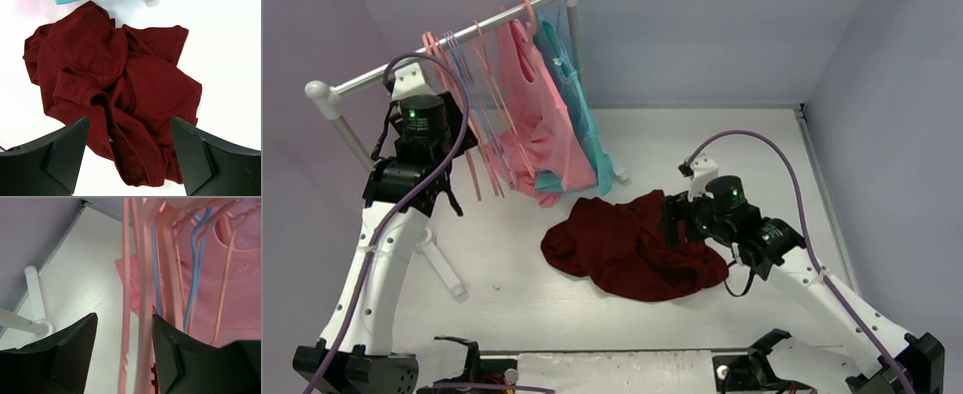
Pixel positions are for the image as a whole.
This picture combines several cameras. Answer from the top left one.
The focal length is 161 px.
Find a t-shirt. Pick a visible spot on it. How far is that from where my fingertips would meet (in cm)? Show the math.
Where the fingertips would meet: pixel (129, 120), depth ~ 14.9 cm
T-shirt: pixel (102, 69), depth ~ 28.9 cm
Forward = object depth - fingertip depth = 28.9 - 14.9 = 14.0 cm
Right of the fingertips ~ -4.8 cm
Down from the fingertips ~ -7.1 cm
Straight-line distance = sqrt(forward**2 + right**2 + down**2) = sqrt(14.0**2 + (-4.8)**2 + (-7.1)**2) = 16.4 cm
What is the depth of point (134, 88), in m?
0.28
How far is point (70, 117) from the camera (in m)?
0.30
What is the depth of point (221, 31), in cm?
30.6
